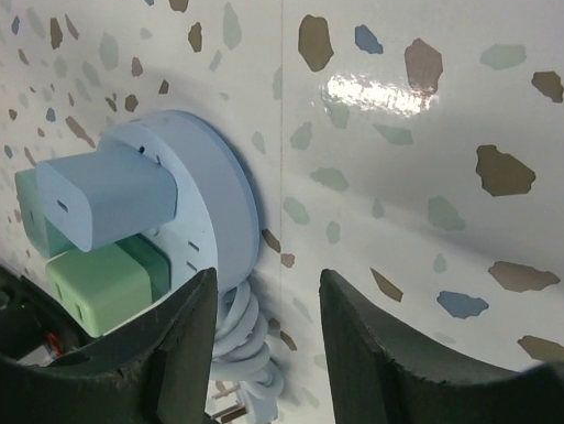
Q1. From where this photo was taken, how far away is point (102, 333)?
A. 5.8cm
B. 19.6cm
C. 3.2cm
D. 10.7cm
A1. B.

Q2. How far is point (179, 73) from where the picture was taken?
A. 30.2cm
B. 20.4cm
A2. B.

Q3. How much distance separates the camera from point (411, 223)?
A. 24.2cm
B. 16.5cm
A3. B.

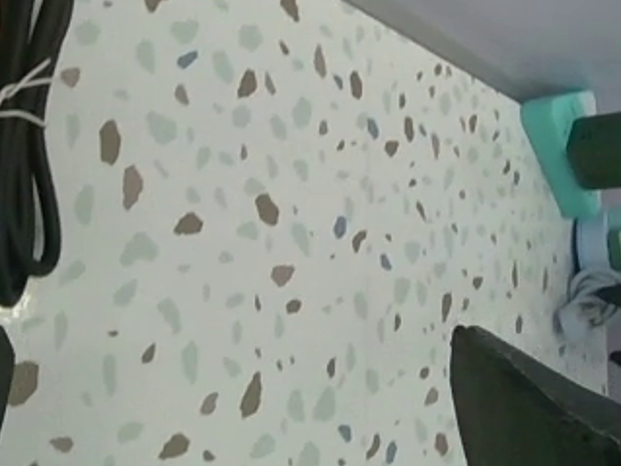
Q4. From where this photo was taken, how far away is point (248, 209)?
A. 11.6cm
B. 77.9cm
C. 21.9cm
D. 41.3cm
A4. D.

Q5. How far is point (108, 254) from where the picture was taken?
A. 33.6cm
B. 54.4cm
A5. A.

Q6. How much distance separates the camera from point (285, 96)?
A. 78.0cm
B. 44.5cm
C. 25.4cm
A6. B.

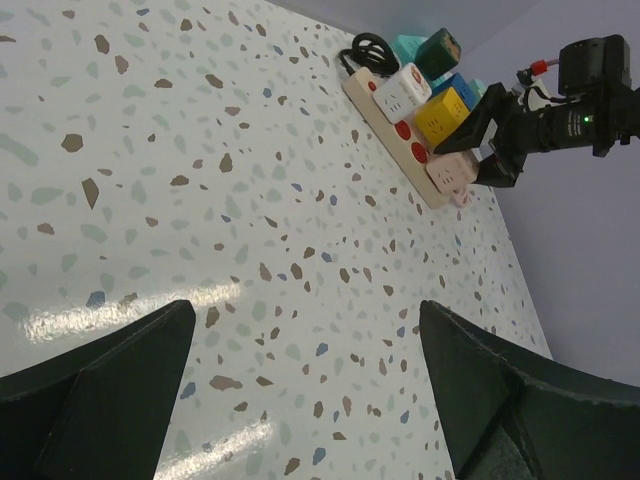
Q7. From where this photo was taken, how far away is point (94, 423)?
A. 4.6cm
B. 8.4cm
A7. B.

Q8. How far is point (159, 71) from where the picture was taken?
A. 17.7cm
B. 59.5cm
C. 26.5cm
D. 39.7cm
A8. D.

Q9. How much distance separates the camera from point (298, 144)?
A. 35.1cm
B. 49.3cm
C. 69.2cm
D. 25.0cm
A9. B.

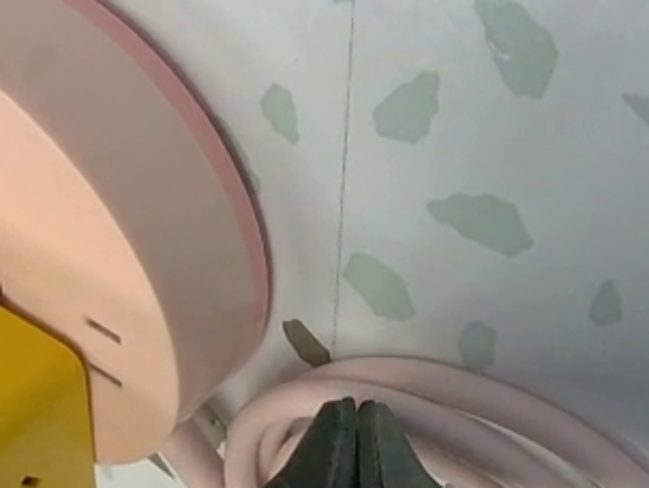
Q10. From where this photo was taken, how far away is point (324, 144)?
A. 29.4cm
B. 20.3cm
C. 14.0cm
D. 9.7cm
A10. C.

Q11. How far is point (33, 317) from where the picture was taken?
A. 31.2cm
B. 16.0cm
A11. B.

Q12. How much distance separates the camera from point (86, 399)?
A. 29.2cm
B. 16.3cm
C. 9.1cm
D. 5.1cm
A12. B.

